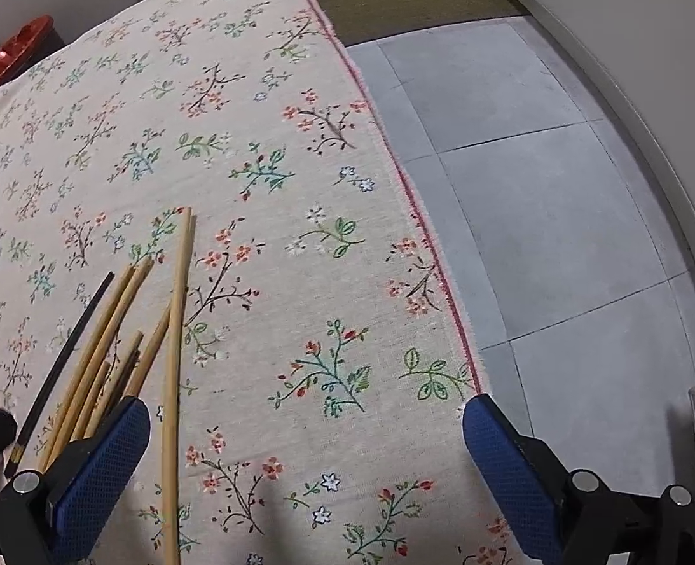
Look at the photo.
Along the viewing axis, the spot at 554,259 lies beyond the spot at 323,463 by 321 mm.
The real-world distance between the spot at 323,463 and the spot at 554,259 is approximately 452 mm.
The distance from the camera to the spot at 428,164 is 563 mm.
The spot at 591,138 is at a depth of 530 mm.
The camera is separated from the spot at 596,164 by 516 mm.
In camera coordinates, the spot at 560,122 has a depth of 548 mm.
